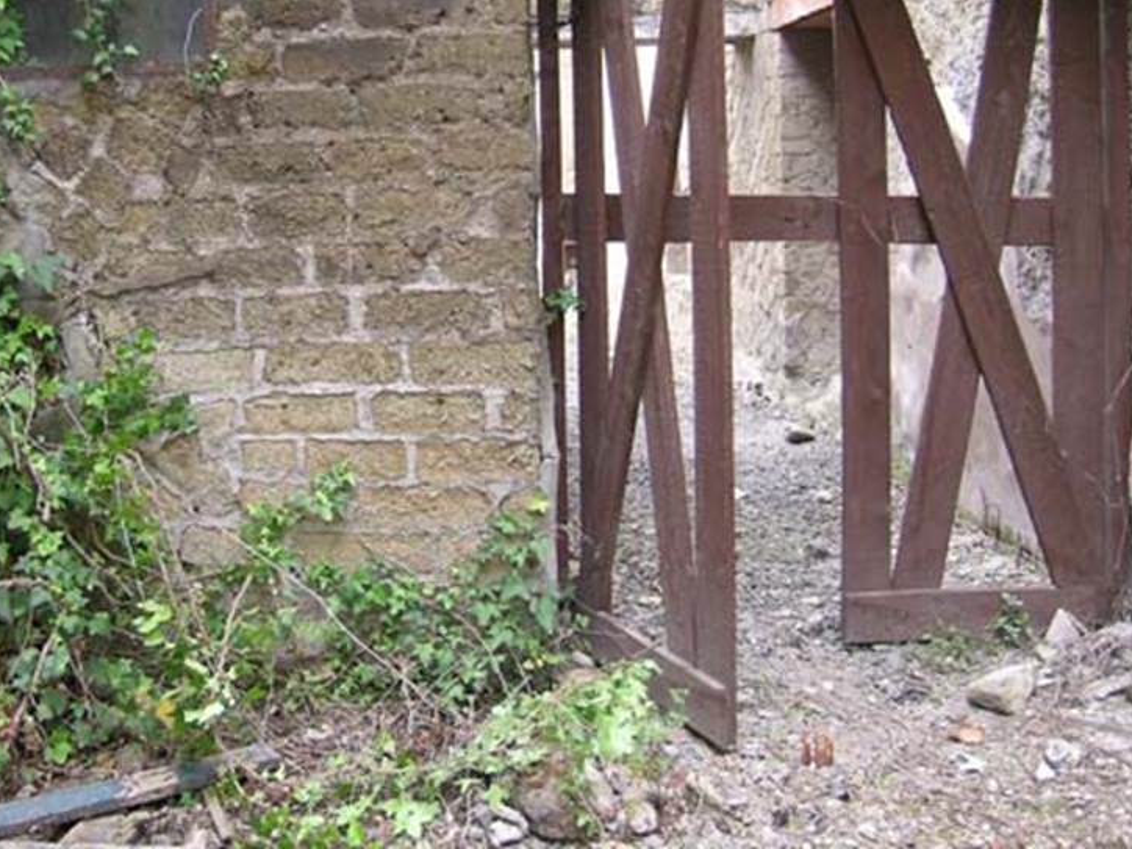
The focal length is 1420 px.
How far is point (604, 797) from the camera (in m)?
3.378
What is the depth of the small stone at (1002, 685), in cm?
395.3
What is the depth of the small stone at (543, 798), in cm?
331.4
